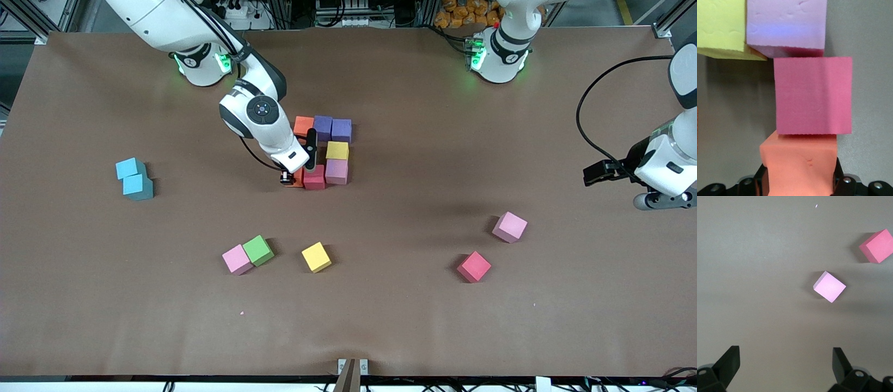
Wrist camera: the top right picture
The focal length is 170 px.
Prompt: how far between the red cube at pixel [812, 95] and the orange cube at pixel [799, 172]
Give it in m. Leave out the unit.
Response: 0.060

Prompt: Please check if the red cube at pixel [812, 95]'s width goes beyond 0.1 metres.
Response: no

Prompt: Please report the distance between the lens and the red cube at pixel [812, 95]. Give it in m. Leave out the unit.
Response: 0.127

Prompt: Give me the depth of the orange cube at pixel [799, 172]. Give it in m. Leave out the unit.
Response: 0.128

